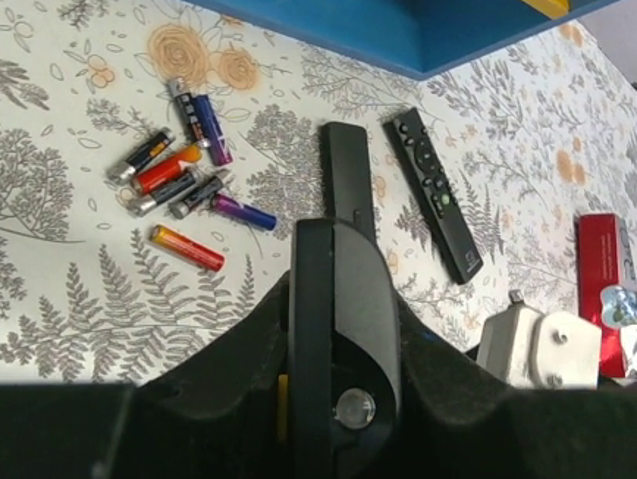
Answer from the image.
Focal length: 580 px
1. From where the camera stands, is the point at (489, 272) or the point at (355, 107) closer?
the point at (355, 107)
2. Compute the depth of the point at (579, 152) in camera coordinates. (Unit: millimetres)
approximately 698 millimeters
3. Depth-wise, which is further back, the point at (71, 425) or the point at (615, 40)?
the point at (615, 40)
